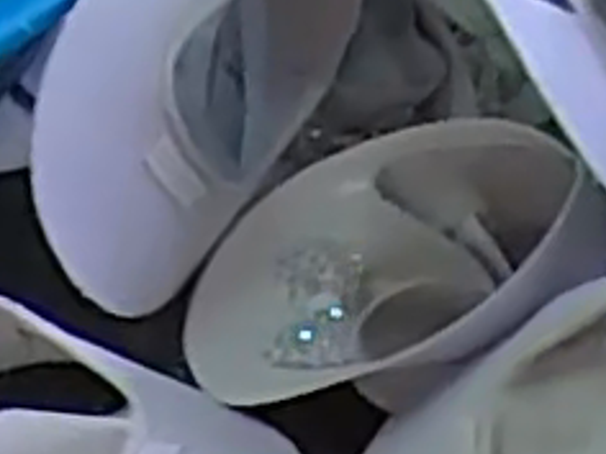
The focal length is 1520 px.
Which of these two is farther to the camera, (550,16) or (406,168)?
(406,168)

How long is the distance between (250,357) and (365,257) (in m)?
0.058

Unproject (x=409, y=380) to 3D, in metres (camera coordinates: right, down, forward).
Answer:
(0.037, 0.053, 0.521)

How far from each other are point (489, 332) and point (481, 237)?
6.2 cm

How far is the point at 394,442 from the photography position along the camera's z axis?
50.2cm

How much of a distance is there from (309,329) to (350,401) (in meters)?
0.035

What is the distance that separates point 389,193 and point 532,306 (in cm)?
8.6

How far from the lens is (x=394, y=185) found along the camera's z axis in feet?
1.874

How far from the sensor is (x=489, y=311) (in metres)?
0.506

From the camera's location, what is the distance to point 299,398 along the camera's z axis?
1.699 feet

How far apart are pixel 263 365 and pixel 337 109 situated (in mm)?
120

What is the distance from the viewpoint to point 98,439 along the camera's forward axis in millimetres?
502

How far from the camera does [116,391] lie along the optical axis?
521 millimetres

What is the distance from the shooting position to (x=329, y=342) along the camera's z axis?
21.09 inches

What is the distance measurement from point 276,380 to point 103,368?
6.1cm

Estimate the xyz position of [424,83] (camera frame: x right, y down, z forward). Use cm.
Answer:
(4.9, -5.8, 61.6)

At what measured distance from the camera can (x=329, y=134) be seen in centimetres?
62.0

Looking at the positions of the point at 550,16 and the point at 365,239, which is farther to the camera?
the point at 365,239

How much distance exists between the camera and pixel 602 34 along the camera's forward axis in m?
0.512

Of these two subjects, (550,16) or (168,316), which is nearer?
(550,16)

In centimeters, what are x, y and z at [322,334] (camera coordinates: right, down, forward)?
(0.7, 3.8, 54.0)
